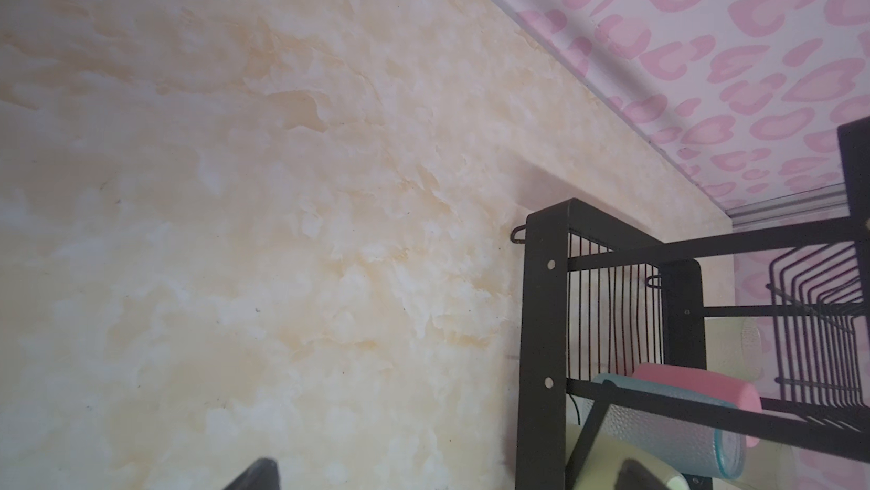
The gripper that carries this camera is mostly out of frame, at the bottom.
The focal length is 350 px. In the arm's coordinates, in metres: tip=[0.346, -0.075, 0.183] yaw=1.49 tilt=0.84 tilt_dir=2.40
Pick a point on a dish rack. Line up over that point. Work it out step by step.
Dish rack: at (615, 310)
Spot straight below the gripper: (290, 399)
Offset right in the picture ≈ 0.393 m
Offset up in the picture ≈ 0.073 m
Picture right, in the arm's axes = (cos(yaw), sin(yaw)) = (cos(1.49), sin(1.49)) = (0.081, 0.997)
Picture up, in the arm's axes = (-sin(yaw), cos(yaw)) = (-0.997, 0.081)
Move = offset right × picture right + offset up × picture up = 0.393 × (0.081, 0.997) + 0.073 × (-0.997, 0.081) = (-0.041, 0.398) m
Goal = tip + move = (0.346, -0.075) + (-0.041, 0.398) = (0.305, 0.323) m
Length of the move = √((-0.041)² + 0.398²) = 0.400 m
Lined up already (within 0.02 m)? 0.400 ≥ 0.02, so no
